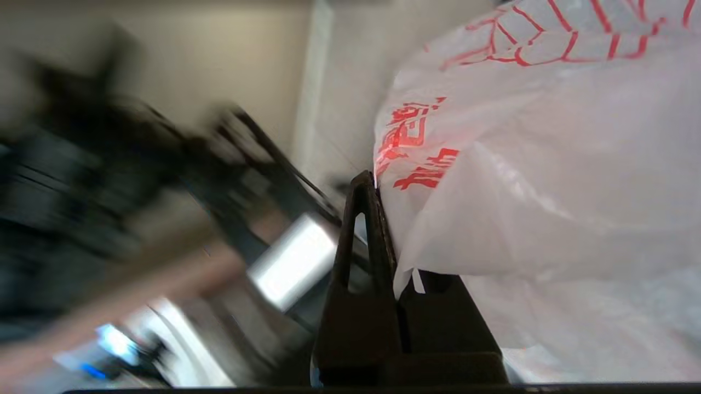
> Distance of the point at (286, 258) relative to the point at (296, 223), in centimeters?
4.7
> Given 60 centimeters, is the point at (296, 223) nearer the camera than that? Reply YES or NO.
YES
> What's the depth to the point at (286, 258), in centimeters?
45.8
